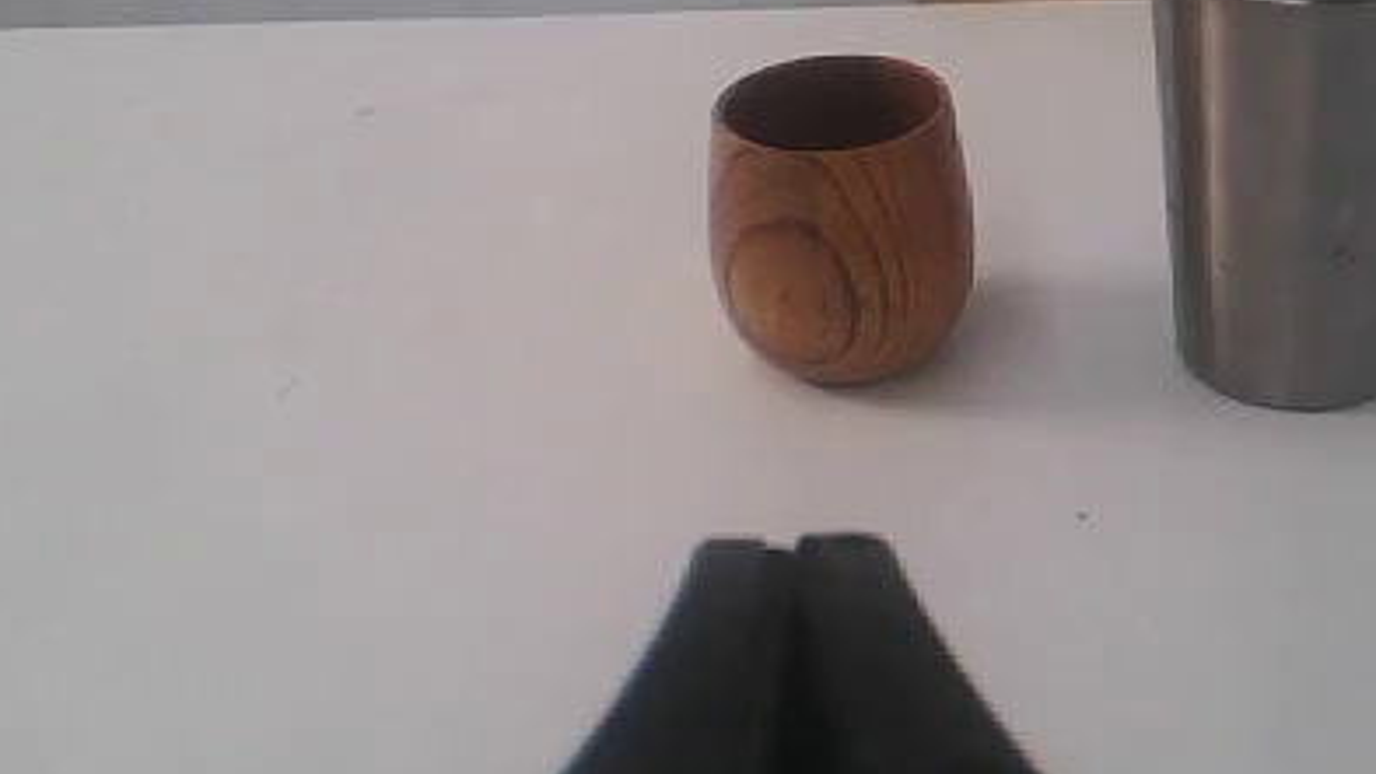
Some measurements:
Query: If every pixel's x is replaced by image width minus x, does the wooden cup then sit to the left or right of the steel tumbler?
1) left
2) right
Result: 2) right
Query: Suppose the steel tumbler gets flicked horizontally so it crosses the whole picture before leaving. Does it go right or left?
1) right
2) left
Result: 2) left
